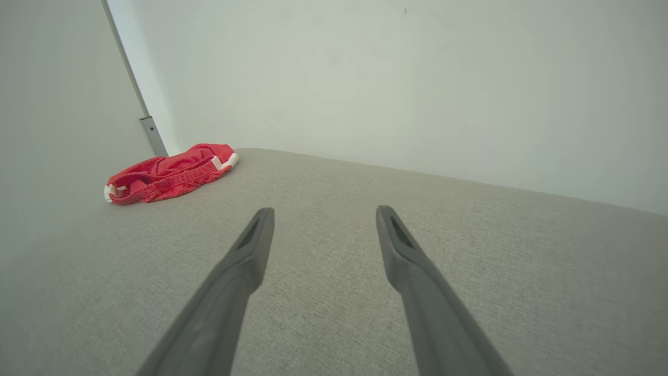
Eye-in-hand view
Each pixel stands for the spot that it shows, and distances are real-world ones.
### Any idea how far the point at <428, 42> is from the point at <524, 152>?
Just about 27.1 cm.

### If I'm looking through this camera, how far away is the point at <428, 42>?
Somewhere near 47.1 cm.

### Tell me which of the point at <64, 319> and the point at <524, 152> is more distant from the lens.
That's the point at <524, 152>.

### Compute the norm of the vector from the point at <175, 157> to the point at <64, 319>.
It comes to 32.6 cm.

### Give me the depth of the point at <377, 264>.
Approximately 23.6 cm.

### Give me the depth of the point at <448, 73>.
The point at <448, 73> sits about 47.7 cm away.

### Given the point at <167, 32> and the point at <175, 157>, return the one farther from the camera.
The point at <167, 32>.

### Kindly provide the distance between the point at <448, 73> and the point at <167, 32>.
85.6 cm or so.

